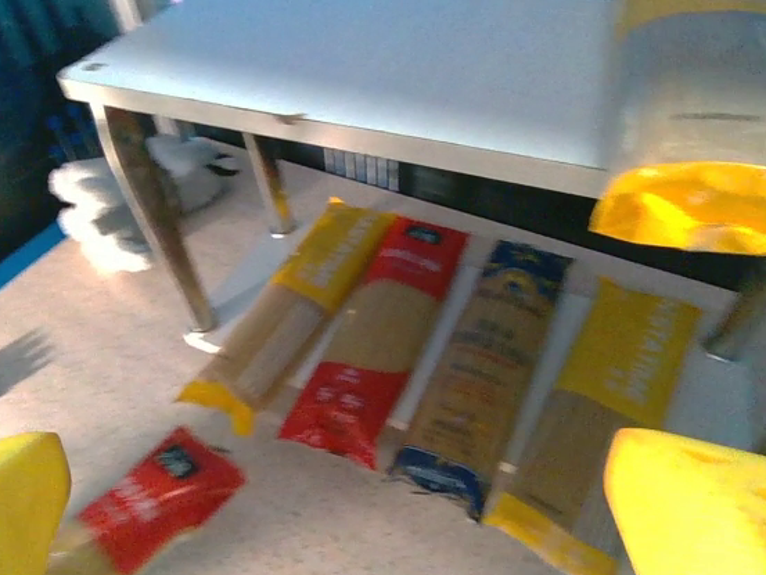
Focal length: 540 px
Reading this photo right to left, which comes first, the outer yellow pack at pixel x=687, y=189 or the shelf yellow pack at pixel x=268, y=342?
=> the outer yellow pack
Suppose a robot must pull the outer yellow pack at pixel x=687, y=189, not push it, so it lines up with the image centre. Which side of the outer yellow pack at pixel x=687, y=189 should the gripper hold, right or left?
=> left
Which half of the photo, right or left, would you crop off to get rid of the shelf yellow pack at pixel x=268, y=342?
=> left
